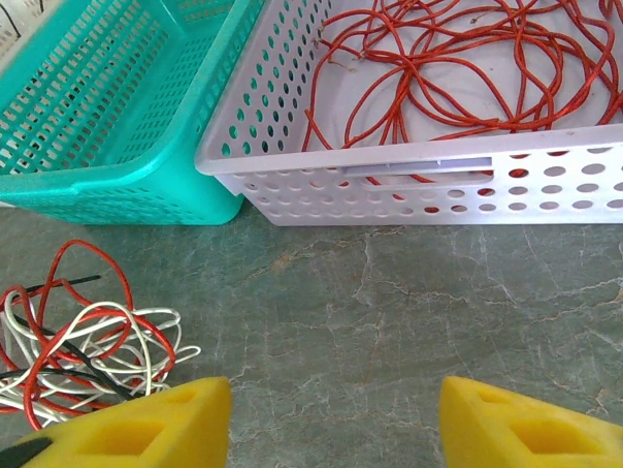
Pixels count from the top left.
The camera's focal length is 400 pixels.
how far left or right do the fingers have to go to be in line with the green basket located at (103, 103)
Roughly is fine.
24 cm to the left
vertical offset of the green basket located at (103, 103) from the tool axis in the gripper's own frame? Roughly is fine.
2 cm up
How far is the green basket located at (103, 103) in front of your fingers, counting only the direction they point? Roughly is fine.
37 cm
